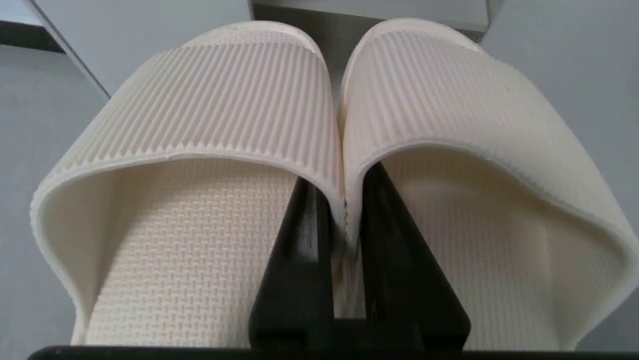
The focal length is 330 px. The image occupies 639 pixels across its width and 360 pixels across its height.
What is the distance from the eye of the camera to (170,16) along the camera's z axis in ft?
1.111

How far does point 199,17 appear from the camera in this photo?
1.098 ft

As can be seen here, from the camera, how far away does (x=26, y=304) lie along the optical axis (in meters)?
0.569

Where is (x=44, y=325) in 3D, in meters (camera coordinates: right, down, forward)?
(-0.464, 0.250, 0.555)

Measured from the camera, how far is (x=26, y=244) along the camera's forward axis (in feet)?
2.007

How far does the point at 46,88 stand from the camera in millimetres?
788

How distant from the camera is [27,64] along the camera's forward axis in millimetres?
822

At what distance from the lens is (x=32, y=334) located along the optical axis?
1.803 feet

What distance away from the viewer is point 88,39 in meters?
0.381

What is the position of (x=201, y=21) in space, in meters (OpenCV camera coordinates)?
(-0.120, -0.165, 0.338)

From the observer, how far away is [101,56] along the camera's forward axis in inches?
15.85

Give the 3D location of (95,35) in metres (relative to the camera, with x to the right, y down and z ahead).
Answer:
(-0.255, -0.167, 0.374)
